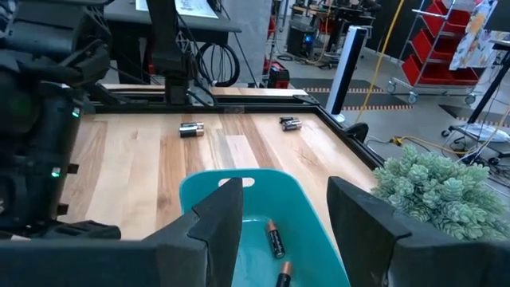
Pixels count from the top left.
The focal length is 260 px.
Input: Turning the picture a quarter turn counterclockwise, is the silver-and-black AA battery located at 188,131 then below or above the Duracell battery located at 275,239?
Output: Below
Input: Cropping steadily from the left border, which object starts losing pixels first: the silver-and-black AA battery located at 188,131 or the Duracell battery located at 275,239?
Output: The silver-and-black AA battery
